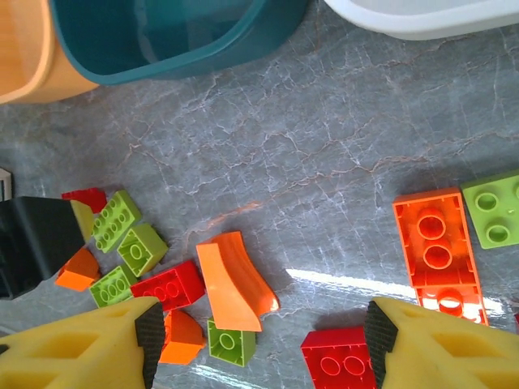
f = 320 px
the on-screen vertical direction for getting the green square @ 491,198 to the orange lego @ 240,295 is down
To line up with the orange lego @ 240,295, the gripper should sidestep left.
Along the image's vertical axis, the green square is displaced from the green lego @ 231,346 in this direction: up.
